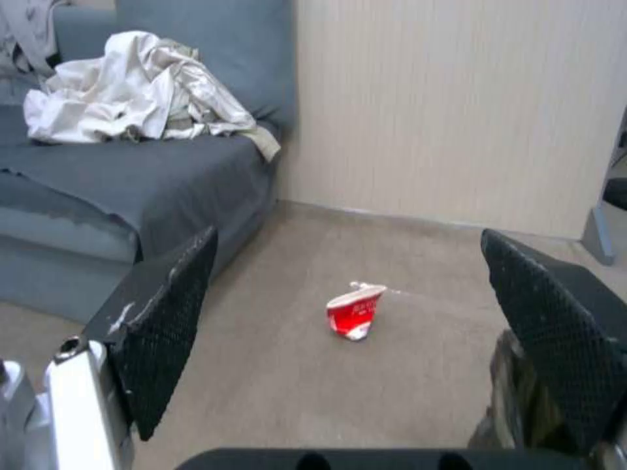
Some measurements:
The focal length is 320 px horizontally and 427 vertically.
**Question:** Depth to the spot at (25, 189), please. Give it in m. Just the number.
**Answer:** 0.645

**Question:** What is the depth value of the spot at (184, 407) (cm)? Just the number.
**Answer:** 60.6

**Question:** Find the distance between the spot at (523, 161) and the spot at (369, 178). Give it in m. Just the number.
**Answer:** 0.542

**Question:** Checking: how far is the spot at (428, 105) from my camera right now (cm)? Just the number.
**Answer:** 114.2

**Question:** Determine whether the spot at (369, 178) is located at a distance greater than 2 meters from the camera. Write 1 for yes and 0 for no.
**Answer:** 0

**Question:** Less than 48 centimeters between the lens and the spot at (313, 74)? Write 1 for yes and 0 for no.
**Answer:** 0

